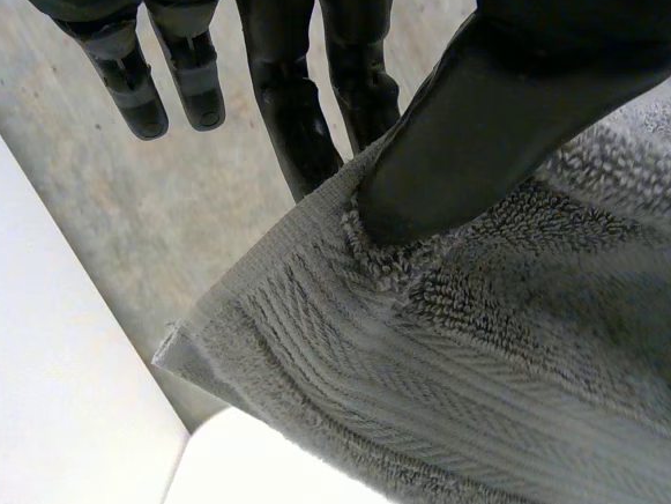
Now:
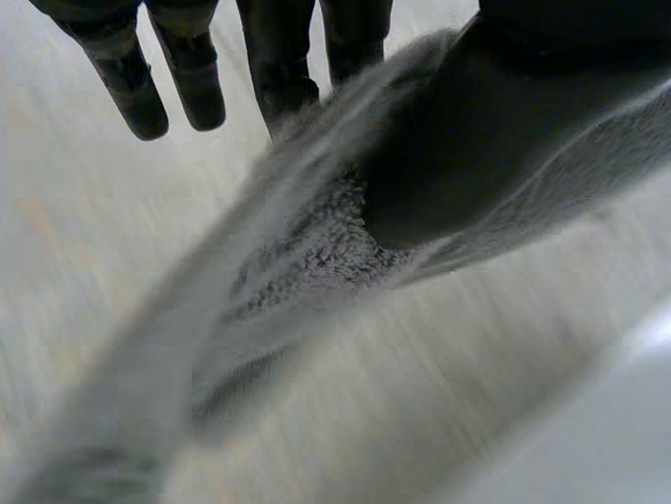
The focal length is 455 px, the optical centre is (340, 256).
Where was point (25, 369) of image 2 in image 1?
[120, 152]
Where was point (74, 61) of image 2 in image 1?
out of view
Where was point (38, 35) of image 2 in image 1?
out of view
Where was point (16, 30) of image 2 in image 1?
out of view
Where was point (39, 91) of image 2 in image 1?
out of view
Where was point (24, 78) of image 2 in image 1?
out of view
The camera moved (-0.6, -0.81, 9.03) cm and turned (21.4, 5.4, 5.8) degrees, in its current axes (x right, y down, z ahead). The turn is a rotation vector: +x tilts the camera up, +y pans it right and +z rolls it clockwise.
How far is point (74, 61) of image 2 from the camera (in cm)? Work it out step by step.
Same point in image 1: out of view, so can't triangulate
Estimated depth: about 63.0 cm
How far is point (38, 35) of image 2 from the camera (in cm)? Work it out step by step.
Same point in image 1: out of view, so can't triangulate
Estimated depth: about 62.9 cm
